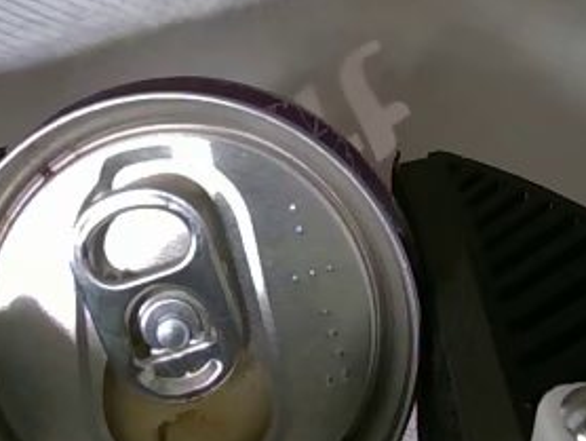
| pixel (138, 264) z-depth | 9.1 cm |
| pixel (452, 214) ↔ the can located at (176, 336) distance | 3.6 cm |
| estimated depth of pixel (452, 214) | 10.1 cm |
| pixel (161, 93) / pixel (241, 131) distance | 1.0 cm |
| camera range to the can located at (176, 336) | 9.1 cm |
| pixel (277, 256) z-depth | 9.4 cm |
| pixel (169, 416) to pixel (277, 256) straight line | 2.2 cm |
